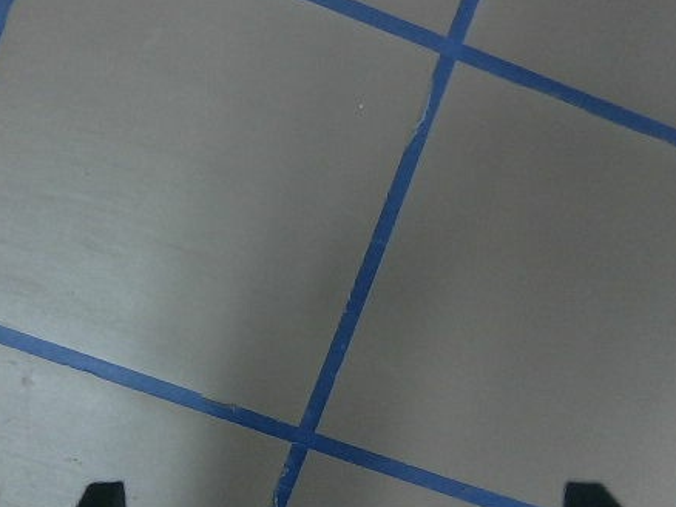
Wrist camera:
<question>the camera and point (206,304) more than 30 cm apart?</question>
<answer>yes</answer>
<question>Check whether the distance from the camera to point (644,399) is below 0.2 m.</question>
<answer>no</answer>
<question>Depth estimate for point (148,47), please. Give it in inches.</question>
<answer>about 15.4 in</answer>
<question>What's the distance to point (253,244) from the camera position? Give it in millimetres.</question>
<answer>about 406 mm</answer>
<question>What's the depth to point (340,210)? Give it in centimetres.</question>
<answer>about 41.1 cm</answer>
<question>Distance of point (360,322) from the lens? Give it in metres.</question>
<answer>about 0.418 m</answer>
